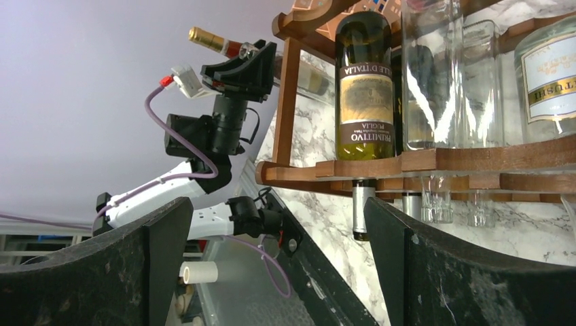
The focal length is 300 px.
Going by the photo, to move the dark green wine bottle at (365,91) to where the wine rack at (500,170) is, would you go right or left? Right
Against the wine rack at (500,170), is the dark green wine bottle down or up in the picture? Up
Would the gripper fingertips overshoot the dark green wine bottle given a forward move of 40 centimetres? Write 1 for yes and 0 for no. 1
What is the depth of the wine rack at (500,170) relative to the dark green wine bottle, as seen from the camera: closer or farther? Closer
